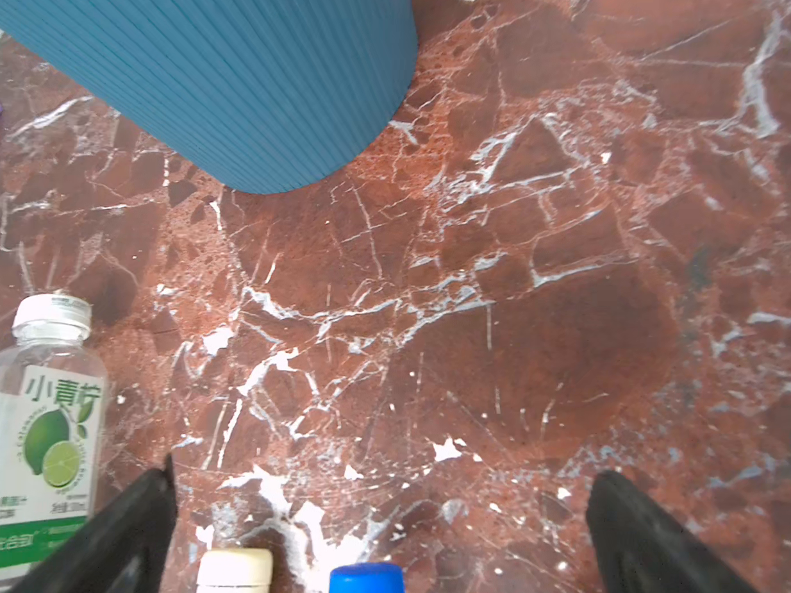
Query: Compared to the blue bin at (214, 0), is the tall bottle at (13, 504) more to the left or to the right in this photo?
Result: left
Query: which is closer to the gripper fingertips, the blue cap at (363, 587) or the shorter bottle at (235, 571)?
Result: blue cap
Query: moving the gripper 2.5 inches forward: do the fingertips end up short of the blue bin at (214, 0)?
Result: yes
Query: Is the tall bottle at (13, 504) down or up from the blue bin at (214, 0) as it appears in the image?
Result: down
